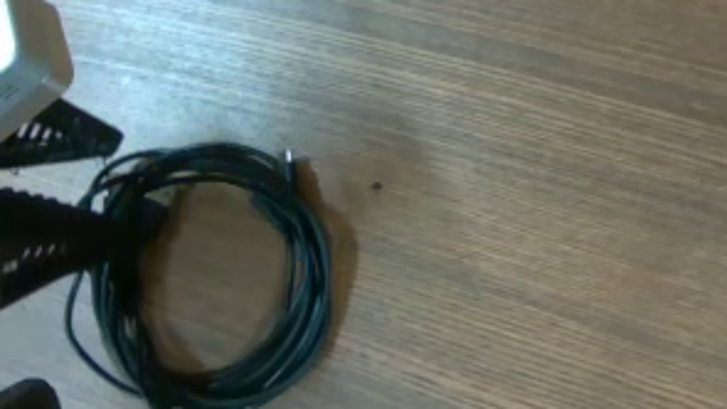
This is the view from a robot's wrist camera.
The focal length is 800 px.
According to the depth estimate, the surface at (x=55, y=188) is 441 millimeters from the camera.
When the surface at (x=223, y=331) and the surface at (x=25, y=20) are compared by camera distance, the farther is the surface at (x=223, y=331).
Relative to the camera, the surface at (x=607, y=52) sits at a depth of 352 millimeters.
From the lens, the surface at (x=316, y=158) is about 394 millimeters away.
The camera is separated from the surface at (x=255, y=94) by 408 millimeters.
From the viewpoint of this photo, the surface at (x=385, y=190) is 381 millimeters away.
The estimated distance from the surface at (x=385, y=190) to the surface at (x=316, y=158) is 39 millimeters.
